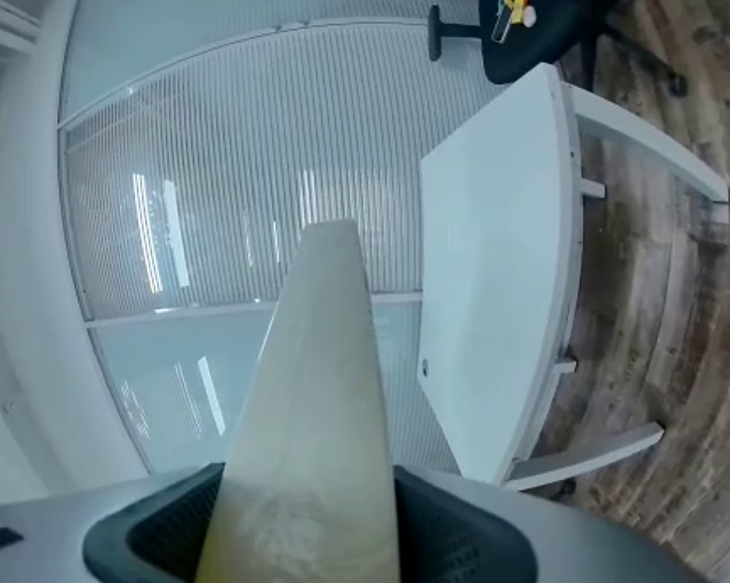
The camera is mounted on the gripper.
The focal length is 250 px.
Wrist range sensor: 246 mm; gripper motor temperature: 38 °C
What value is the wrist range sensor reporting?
The wrist range sensor is reporting 246 mm.
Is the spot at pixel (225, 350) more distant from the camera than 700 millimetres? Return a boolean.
true
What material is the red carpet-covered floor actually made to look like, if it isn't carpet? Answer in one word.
Wood
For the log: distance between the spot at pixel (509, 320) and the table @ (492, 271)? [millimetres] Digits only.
98
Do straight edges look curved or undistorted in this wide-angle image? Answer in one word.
Curved
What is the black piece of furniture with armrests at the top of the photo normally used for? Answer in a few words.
Sitting on
